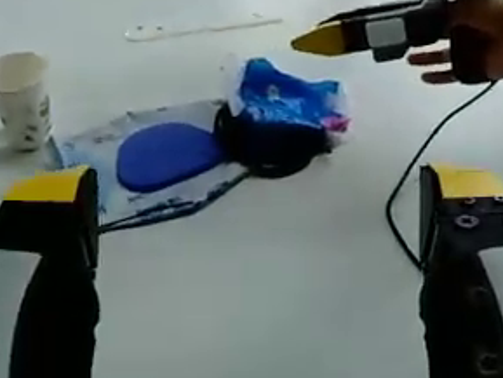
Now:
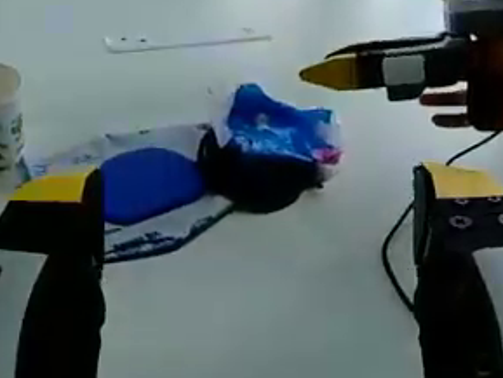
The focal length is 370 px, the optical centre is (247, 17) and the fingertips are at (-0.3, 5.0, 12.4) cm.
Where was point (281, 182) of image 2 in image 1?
[292, 149]
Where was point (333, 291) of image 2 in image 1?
[341, 247]
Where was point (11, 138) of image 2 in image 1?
[40, 120]
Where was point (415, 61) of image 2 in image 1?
[395, 24]
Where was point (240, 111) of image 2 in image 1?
[251, 84]
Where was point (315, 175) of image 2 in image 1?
[325, 141]
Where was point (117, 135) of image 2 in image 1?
[137, 112]
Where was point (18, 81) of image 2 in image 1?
[45, 65]
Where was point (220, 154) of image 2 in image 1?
[233, 123]
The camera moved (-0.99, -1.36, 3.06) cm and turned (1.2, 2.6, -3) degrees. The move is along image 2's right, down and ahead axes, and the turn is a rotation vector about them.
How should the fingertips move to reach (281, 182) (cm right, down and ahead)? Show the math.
In image 1: (292, 149)
Lens distortion: too large to triangulate
Depth by eye ≈ 31.9 cm
Right of the camera ≈ 3.1 cm
Down from the camera ≈ 15.3 cm
Offset = (right, down, depth) - fingertips = (3.1, 15.3, 31.9) - (-0.3, 5.0, 12.4) = (3.4, 10.3, 19.5) cm
If I closed now, would that point be between the fingertips? no
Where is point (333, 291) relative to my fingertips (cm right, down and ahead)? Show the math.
In image 1: (341, 247)
Lens distortion: too large to triangulate
Depth by eye ≈ 22.3 cm
Right of the camera ≈ 6.6 cm
Down from the camera ≈ 21.2 cm
Offset = (right, down, depth) - fingertips = (6.6, 21.2, 22.3) - (-0.3, 5.0, 12.4) = (6.9, 16.2, 9.9) cm
If I closed now, would that point be between the fingertips? no
